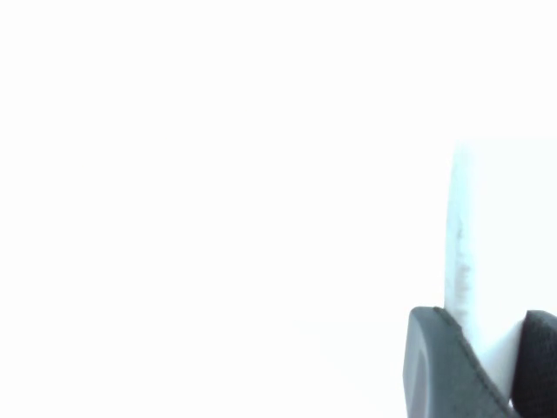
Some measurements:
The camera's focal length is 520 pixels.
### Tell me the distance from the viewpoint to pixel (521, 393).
Close to 10.8cm.

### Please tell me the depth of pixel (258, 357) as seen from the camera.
Close to 39.4cm.

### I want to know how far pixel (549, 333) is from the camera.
It's about 9.9cm away.

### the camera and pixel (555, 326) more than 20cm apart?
no

